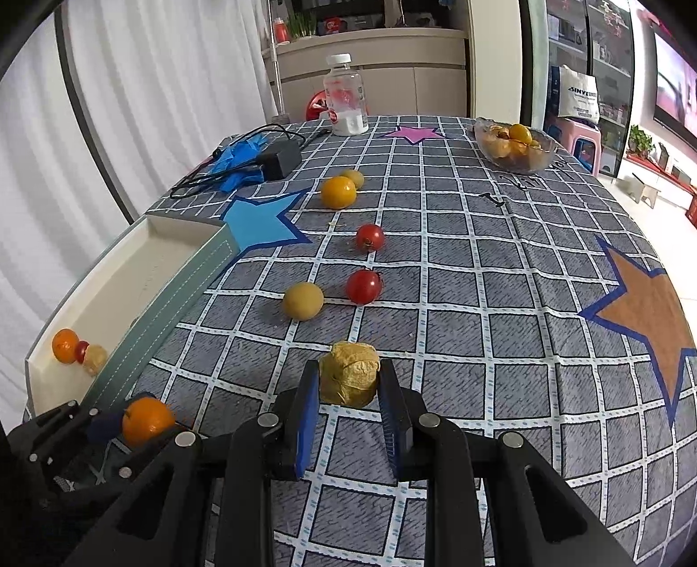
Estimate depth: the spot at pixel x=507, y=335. Approximately 15.3 cm.
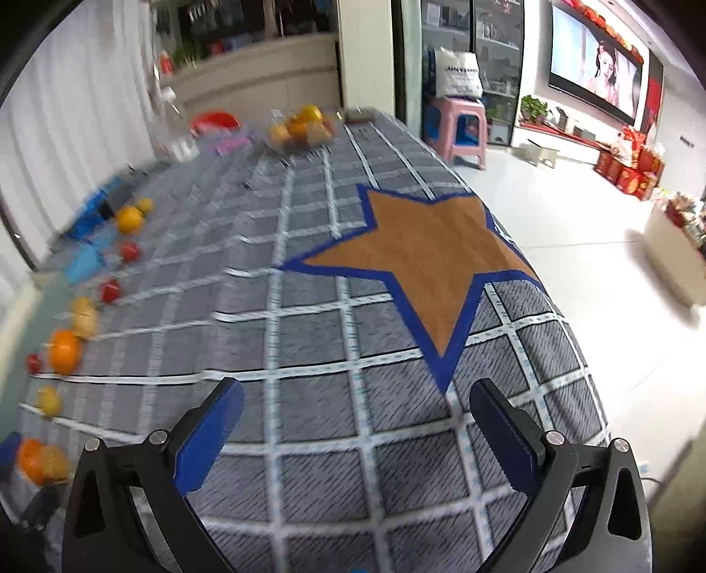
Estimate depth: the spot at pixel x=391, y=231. Approximately 19.8 cm.
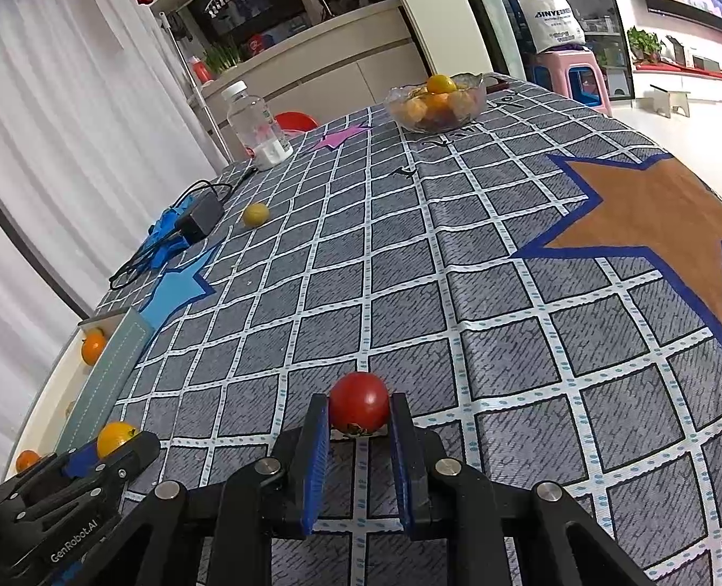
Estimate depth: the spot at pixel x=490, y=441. Approximately 10.1 cm.
